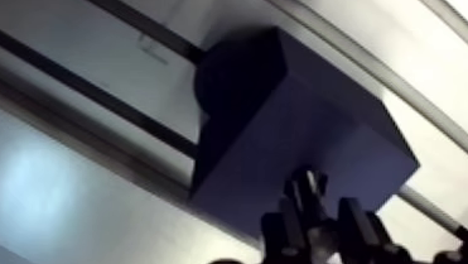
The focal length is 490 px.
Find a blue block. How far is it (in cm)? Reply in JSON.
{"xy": [297, 118], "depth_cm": 19.2}
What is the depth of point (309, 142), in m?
0.197
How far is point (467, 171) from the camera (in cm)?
28.5
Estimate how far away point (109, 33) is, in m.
0.245
